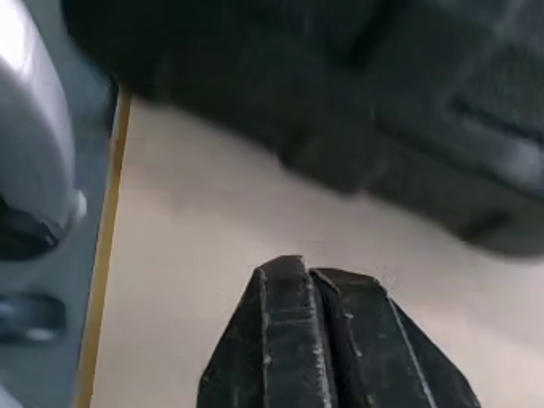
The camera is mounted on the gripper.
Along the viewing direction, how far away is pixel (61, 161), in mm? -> The distance from the camera to pixel (61, 161) is 498 millimetres.
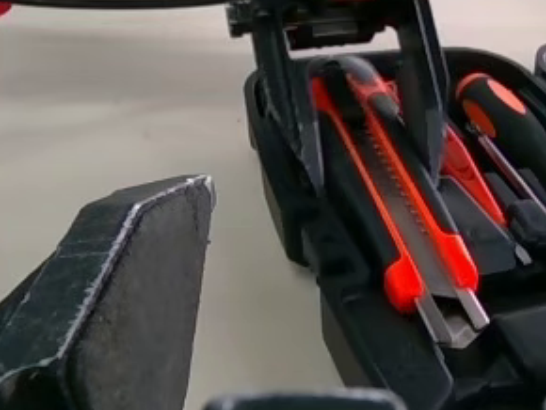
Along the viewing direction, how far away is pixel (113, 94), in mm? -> The distance from the camera to pixel (113, 94) is 356 millimetres.
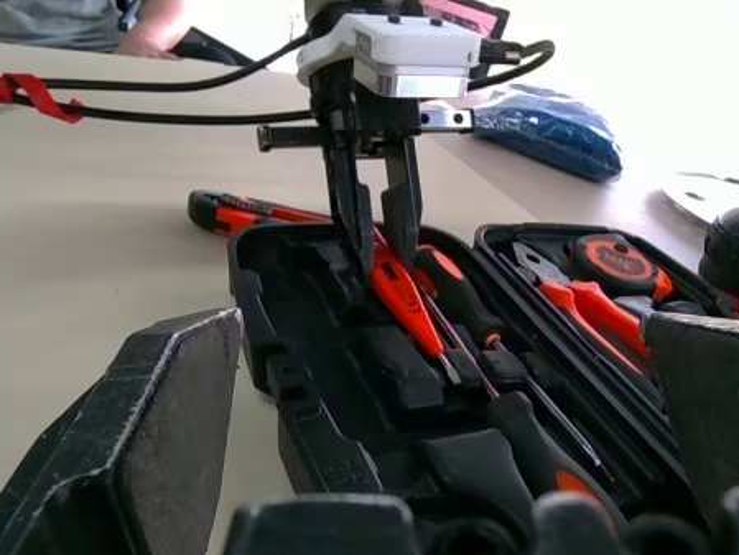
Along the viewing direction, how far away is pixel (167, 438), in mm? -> The distance from the camera to pixel (167, 438) is 69 millimetres.
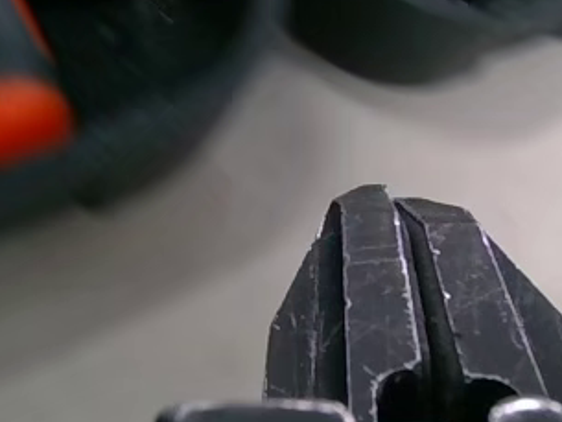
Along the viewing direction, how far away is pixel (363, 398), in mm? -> The distance from the camera to pixel (363, 398) is 61 millimetres.
